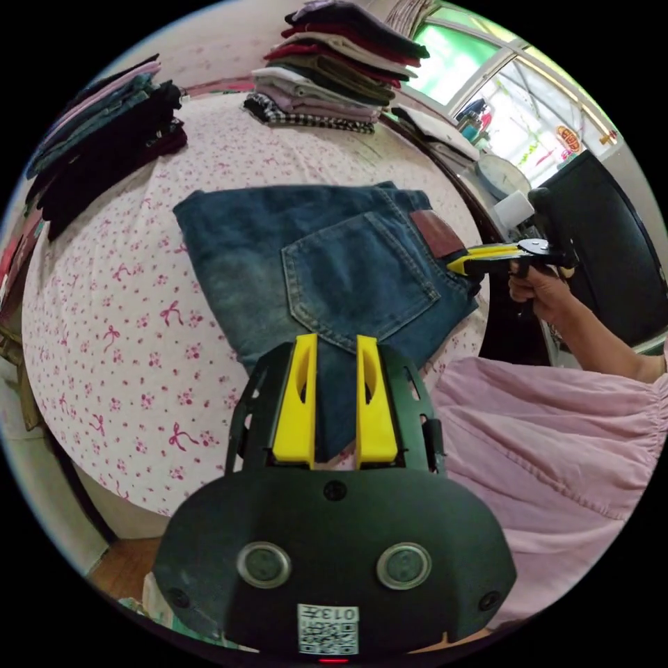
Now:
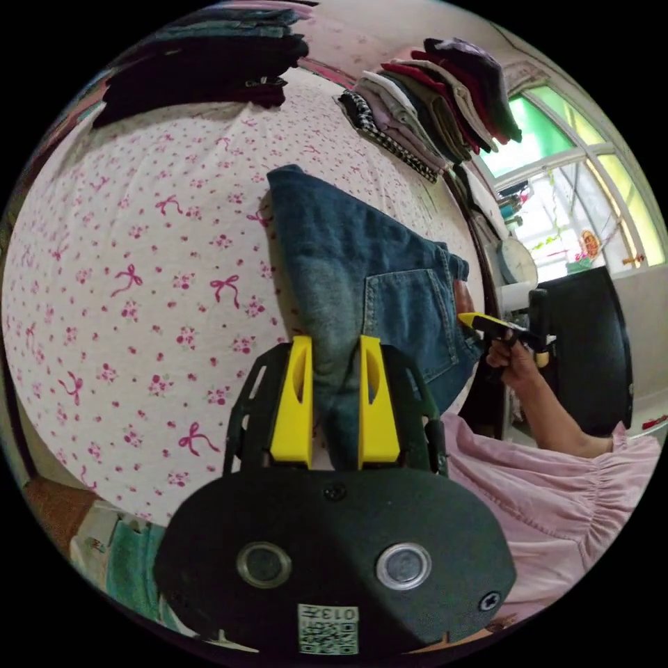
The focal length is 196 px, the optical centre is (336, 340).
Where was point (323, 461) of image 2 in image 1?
hidden
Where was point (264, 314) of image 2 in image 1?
[203, 321]
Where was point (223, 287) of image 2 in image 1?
[168, 313]
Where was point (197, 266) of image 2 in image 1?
[149, 306]
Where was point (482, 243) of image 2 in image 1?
[454, 170]
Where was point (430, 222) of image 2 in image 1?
[374, 170]
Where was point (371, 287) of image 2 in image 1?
[289, 256]
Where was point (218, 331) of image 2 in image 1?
[173, 347]
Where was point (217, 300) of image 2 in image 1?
[167, 325]
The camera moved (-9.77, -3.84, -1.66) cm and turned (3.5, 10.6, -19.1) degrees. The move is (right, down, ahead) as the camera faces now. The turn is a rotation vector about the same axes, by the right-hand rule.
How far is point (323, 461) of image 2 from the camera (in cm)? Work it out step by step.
Same point in image 1: hidden, so can't triangulate
Depth by eye ≈ 18.1 cm
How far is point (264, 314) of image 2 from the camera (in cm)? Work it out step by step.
Same point in image 1: (203, 321)
Lens distortion: too large to triangulate
Depth by eye ≈ 17.7 cm
